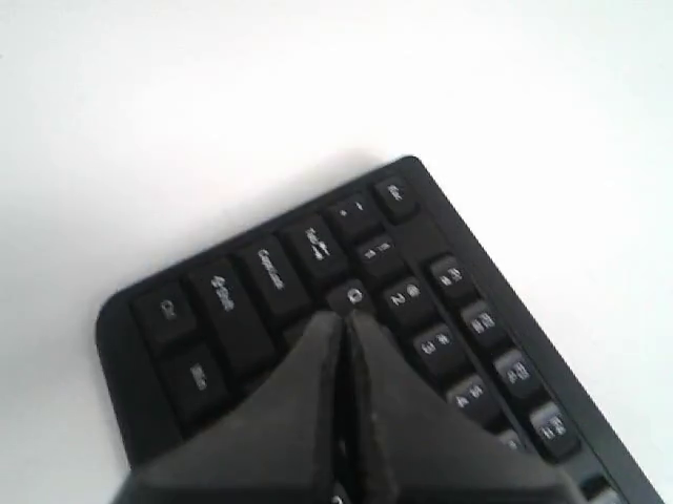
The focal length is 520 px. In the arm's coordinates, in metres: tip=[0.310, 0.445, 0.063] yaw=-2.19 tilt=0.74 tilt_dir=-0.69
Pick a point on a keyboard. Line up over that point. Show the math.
Keyboard: at (190, 338)
Spot straight below the gripper: (320, 398)
Gap right in the image ≈ -0.046 m
Gap up in the image ≈ 0.018 m
Image right, in the arm's axes = (cos(yaw), sin(yaw)) = (cos(-2.19), sin(-2.19)) = (-0.580, -0.814)
Image up, in the arm's axes = (-sin(yaw), cos(yaw)) = (0.814, -0.580)
Move = gap right × image right + gap up × image up = -0.046 × (-0.580, -0.814) + 0.018 × (0.814, -0.580) = (0.041, 0.027) m
New position = tip + move = (0.310, 0.445) + (0.041, 0.027) = (0.351, 0.472) m
Length of the move = √(0.041² + 0.027²) = 0.049 m
Lined up before the move (within 0.02 m)? 0.049 ≥ 0.02, so no
